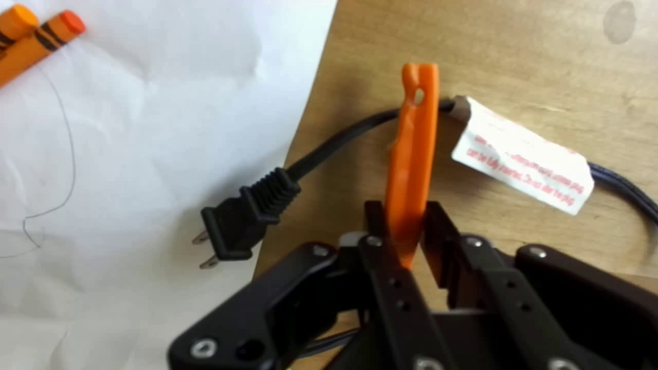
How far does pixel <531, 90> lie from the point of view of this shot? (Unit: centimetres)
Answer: About 16.7cm
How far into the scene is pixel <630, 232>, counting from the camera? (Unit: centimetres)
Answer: About 20.8cm
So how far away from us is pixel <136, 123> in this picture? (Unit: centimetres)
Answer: About 14.7cm
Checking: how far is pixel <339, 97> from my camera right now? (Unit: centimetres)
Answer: About 15.9cm
